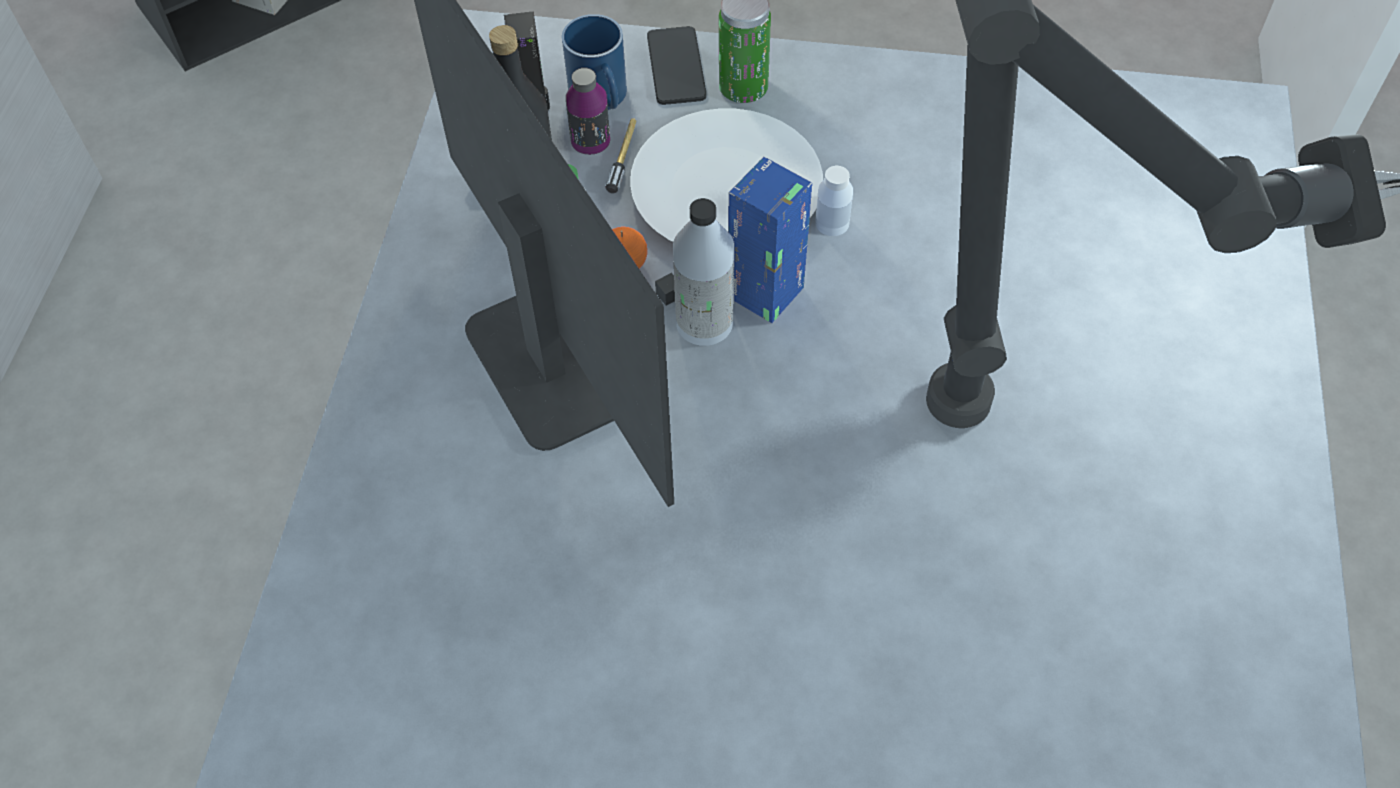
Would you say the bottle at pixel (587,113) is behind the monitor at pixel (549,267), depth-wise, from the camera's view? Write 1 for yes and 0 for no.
1
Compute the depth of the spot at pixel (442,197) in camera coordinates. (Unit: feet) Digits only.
6.1
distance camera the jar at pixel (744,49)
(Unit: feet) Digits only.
6.1
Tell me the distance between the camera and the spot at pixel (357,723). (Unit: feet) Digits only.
4.8
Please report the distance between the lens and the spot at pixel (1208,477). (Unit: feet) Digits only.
5.3
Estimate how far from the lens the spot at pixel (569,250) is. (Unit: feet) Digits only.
4.6
